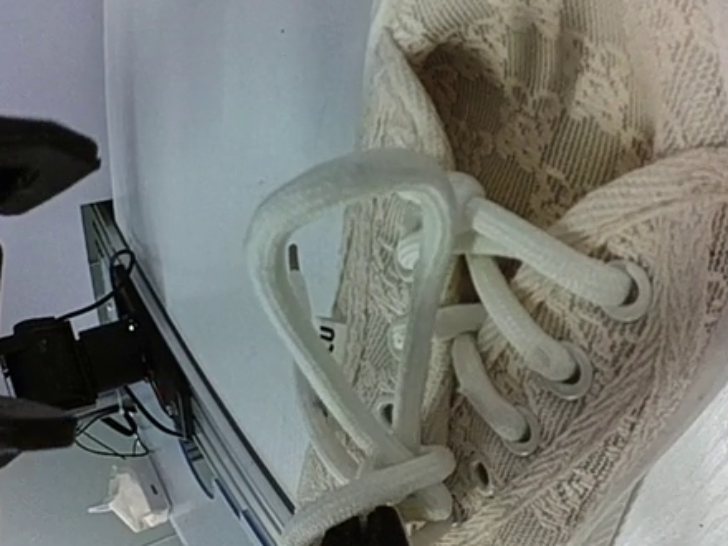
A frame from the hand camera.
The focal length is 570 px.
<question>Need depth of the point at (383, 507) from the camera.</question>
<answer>about 0.089 m</answer>
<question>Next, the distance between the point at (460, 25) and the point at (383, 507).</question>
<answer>about 0.083 m</answer>
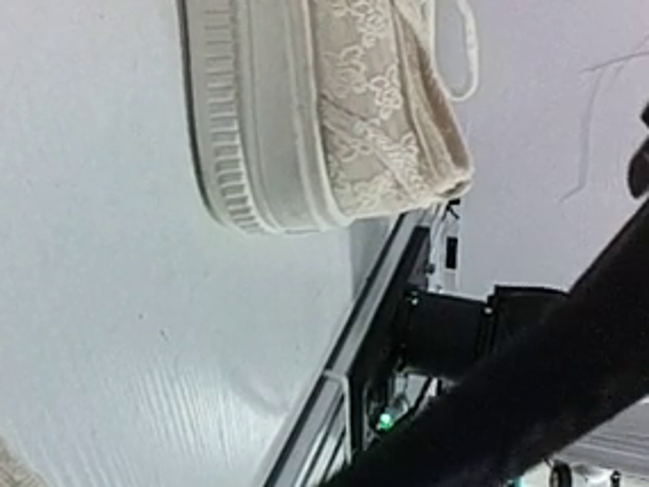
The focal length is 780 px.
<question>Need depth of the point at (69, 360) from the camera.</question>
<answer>about 0.206 m</answer>
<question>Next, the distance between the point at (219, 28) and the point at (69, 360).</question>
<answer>about 0.114 m</answer>
